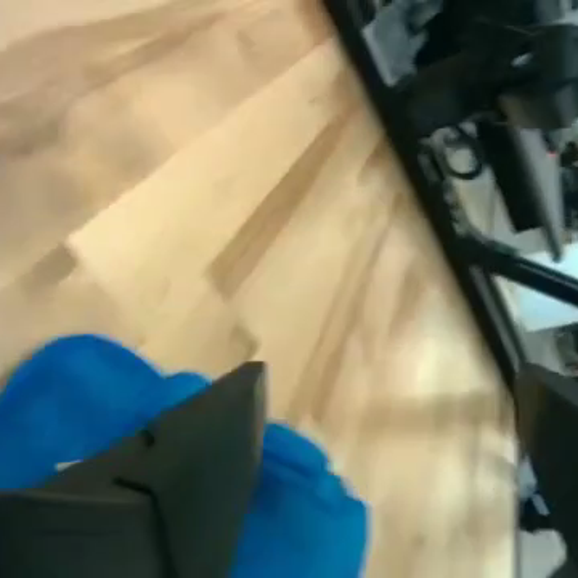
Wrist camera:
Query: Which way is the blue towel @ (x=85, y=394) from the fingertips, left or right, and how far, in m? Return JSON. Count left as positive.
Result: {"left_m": 0.090}
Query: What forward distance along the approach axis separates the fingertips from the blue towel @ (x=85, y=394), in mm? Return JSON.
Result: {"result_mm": 43}
